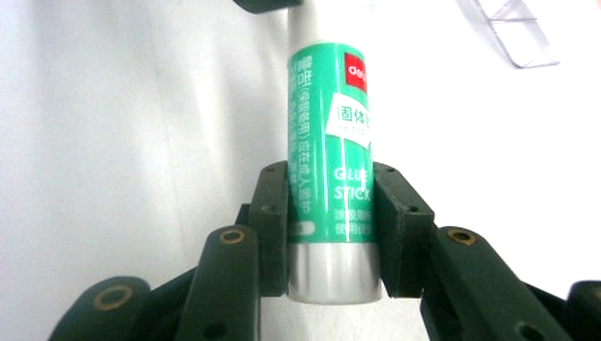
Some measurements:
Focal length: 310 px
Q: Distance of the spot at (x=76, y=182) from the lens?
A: Around 0.12 m
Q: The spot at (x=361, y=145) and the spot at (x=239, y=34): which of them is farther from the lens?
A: The spot at (x=239, y=34)
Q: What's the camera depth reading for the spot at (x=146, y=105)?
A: Around 0.13 m
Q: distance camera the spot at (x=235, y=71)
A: Around 0.15 m
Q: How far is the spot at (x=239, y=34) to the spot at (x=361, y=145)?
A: Around 0.12 m
